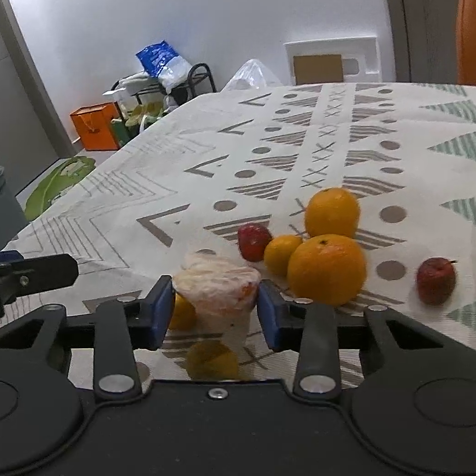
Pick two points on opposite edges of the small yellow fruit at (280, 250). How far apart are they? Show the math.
Physical size ~ 2.5 cm
Edges: (270, 272), (289, 234)
Size in pixels = sqrt((289 - 270)**2 + (272 - 234)**2) = 42 px
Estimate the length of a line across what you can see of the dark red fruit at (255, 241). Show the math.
Physical size ~ 2.5 cm
Edges: (255, 223), (255, 261)
Size in pixels = 261 - 223 = 38 px
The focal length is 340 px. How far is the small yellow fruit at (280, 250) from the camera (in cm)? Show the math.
Depth = focal length * physical size / size in pixels = 340 * 2.5 / 42 = 20.2 cm
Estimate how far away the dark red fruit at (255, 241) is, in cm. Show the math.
Depth = focal length * physical size / size in pixels = 340 * 2.5 / 38 = 22.4 cm
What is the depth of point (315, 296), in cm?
17.0
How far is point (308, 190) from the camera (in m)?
0.253
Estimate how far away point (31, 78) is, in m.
2.275
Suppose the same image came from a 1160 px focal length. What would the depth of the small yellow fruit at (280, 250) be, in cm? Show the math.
Depth = focal length * physical size / size in pixels = 1160 * 2.5 / 42 = 69.0 cm
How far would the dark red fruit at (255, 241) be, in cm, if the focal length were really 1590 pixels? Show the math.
Depth = focal length * physical size / size in pixels = 1590 * 2.5 / 38 = 104.6 cm
